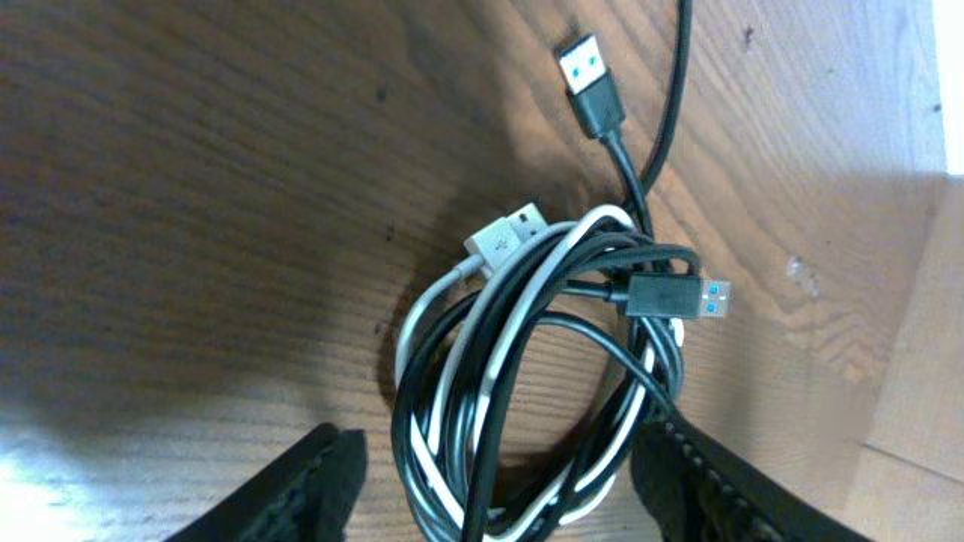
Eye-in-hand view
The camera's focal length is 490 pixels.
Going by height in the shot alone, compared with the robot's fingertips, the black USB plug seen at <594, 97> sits higher.
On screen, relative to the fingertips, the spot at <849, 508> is lower.
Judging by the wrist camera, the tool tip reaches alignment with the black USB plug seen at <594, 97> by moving up.
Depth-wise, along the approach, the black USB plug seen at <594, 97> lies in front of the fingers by 9 cm.
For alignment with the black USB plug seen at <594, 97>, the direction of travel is right.
